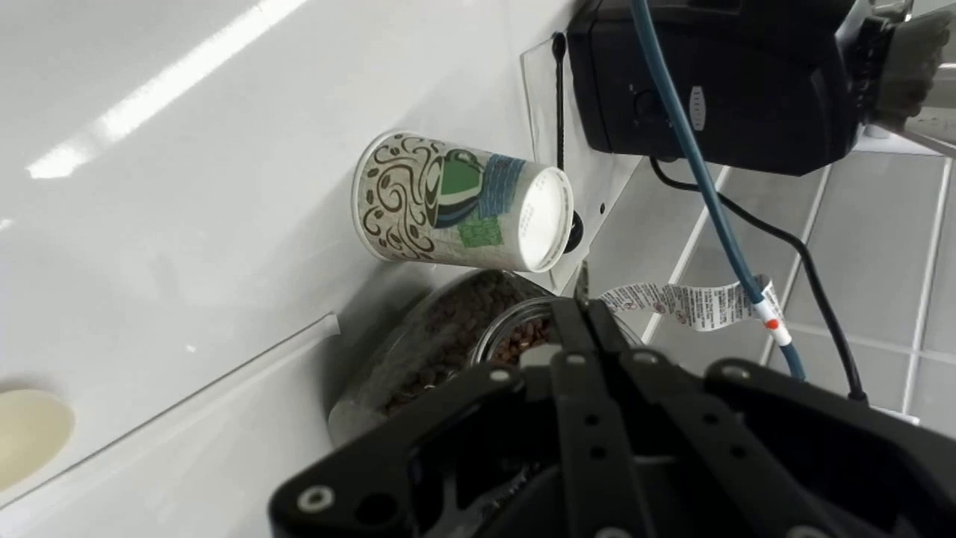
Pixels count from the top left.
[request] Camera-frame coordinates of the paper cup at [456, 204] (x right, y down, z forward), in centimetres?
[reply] (-1.4, -3.8, 30.7)
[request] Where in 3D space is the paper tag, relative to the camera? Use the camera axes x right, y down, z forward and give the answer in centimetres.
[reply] (16.8, 2.7, 41.2)
